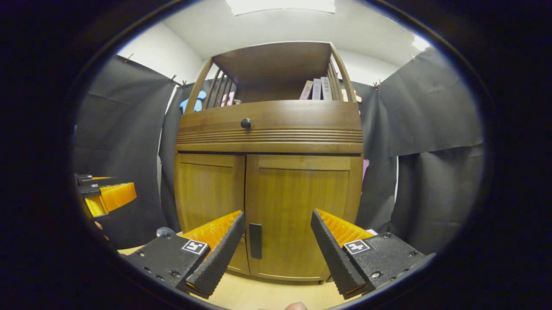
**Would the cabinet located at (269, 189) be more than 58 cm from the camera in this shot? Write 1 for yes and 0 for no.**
0

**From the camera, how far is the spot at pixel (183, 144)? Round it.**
Roughly 37 cm

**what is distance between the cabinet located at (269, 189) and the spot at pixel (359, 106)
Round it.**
Roughly 105 cm

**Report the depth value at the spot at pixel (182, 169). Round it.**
Roughly 37 cm

